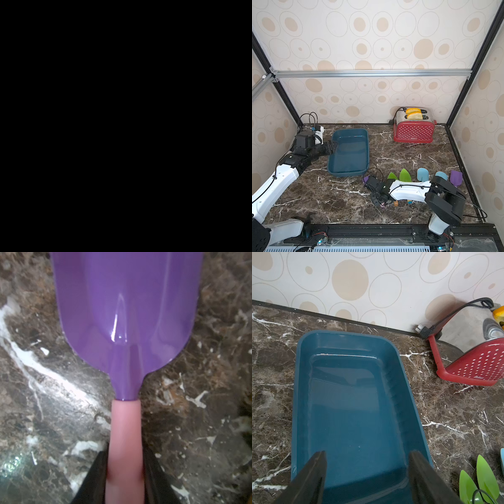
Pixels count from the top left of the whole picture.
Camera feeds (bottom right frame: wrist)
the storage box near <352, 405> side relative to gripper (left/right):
left
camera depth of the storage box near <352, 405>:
345 mm
